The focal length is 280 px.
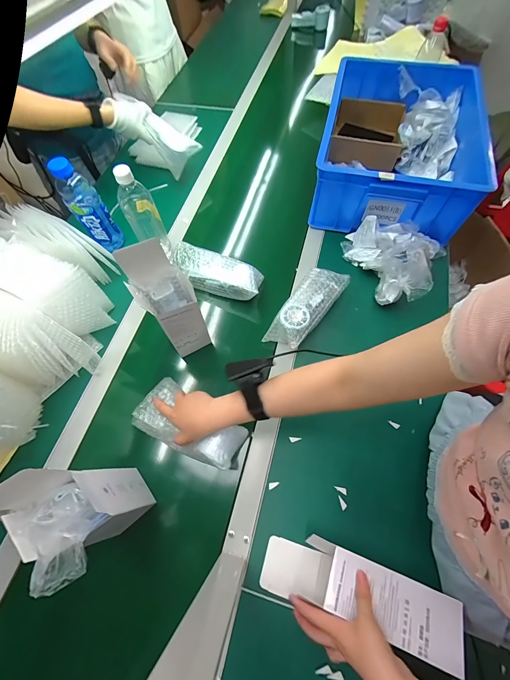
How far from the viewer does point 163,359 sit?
0.833 m

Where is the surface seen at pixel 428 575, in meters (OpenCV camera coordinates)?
(0.247, 0.335, 0.404)

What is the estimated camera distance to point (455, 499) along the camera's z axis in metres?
0.317

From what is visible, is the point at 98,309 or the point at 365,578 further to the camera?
the point at 98,309

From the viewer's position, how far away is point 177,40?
1.006 meters

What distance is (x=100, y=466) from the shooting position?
2.447ft

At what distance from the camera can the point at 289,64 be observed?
1.375 metres

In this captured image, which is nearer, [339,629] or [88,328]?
[339,629]

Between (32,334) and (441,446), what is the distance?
69.2 cm

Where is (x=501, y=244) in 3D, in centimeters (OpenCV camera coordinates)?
(103.1, -40.2, 118.5)

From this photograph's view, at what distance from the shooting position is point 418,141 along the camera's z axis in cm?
71.3

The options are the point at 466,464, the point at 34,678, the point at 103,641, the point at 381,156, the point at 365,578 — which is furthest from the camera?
the point at 381,156

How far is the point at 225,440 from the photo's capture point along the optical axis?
45.6 cm

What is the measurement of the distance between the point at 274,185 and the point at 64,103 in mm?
883

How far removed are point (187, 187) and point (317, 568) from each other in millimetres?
1058

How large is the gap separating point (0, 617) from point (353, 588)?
0.642 metres

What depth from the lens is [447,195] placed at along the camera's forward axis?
1.841 feet

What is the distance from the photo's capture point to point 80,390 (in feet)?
1.860

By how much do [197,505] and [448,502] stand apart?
27.73 inches

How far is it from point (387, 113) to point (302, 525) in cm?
102.8

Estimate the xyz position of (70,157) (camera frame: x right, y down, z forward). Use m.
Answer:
(-0.501, -0.494, 0.767)

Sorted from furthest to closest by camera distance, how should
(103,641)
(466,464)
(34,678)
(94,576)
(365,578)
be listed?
1. (94,576)
2. (103,641)
3. (34,678)
4. (365,578)
5. (466,464)

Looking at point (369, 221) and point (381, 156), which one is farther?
point (381, 156)
